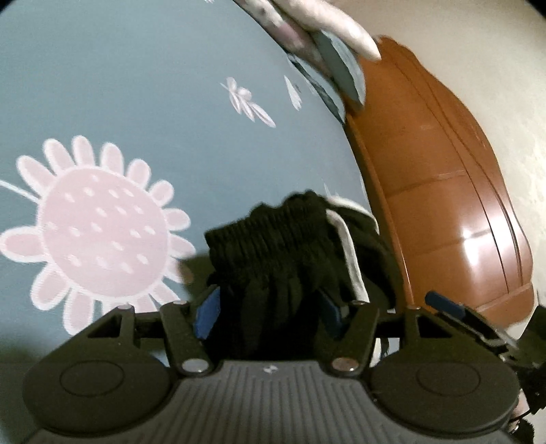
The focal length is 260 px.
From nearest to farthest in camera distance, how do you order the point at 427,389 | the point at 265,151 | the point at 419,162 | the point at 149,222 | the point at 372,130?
the point at 427,389
the point at 149,222
the point at 265,151
the point at 419,162
the point at 372,130

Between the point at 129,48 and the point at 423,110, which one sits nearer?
the point at 129,48

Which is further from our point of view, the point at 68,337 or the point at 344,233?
the point at 344,233

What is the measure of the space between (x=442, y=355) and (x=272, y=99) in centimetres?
49.8

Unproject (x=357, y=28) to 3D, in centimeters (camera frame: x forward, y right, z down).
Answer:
(72.3, 34.2, -79.1)

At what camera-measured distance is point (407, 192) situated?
0.879 m

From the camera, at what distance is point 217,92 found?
0.302 m

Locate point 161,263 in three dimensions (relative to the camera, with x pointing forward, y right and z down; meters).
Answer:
(0.170, -0.079, 0.025)

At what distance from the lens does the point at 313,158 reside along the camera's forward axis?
53.5 centimetres

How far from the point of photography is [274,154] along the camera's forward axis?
1.247 feet

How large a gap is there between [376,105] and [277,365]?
1281 millimetres

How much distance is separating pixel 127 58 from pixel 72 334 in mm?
248

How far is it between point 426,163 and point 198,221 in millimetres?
998

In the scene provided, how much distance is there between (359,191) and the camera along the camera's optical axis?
2.813 ft

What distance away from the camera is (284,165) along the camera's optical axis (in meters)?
0.399

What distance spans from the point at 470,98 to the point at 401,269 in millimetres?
1018

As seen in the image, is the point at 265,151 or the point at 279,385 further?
the point at 265,151

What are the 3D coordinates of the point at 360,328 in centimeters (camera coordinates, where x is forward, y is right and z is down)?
(8.2, 3.2, 3.5)

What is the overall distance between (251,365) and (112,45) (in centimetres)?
29.2

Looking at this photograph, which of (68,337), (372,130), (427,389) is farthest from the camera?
(372,130)

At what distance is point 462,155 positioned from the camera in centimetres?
82.3

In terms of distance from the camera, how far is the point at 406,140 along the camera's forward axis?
93.6cm

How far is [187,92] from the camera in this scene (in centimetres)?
25.0
